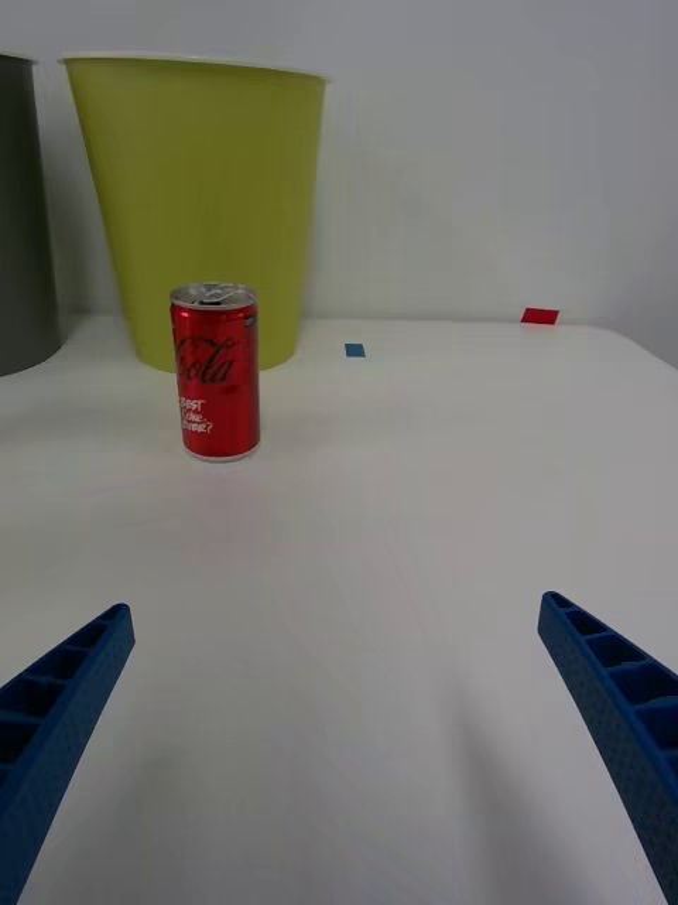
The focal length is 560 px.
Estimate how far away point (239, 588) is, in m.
0.271
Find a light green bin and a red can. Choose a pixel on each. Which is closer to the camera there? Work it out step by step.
Light green bin: pixel (198, 198), depth ~ 40.2 cm
Red can: pixel (215, 374), depth ~ 32.9 cm
Depths: 32.9 < 40.2
Answer: red can
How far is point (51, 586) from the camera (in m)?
0.265
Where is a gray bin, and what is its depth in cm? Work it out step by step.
Pixel: (21, 212)
Opposite edges: (31, 61), (31, 366)
Apparent size = 366 - 61 = 305 px
Real size ~ 23.3 cm
Depth = focal length * real size / apparent size = 560 * 23.3 / 305 = 42.8 cm
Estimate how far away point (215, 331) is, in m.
0.315
